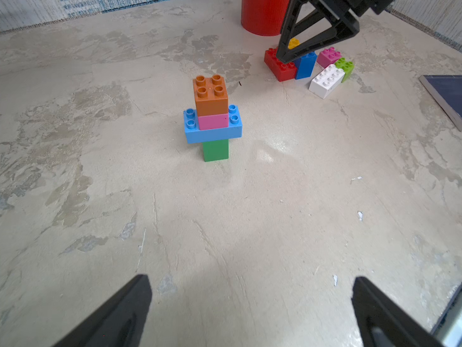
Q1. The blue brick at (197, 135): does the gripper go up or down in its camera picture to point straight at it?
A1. up

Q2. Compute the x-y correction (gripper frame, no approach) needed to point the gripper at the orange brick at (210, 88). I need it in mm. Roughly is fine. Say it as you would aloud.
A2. left: forty-two millimetres / up: fifty-nine millimetres

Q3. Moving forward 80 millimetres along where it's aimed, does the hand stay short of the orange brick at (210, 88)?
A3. yes

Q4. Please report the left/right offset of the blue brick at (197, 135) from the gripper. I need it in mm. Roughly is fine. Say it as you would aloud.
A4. left: sixty-one millimetres

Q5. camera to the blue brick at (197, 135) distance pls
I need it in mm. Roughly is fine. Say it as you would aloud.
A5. two hundred twenty-five millimetres

